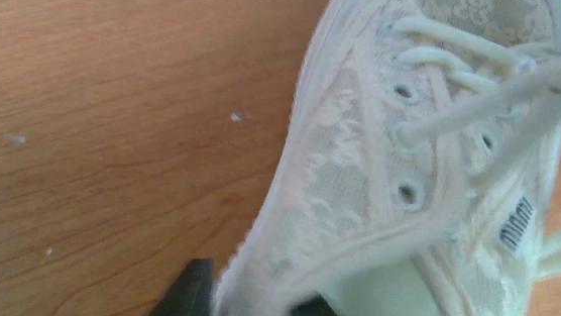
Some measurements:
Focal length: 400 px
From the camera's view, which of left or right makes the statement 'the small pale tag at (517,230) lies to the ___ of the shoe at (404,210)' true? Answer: right
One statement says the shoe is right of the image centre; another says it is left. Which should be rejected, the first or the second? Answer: the second
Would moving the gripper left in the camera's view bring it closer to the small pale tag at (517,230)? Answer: no
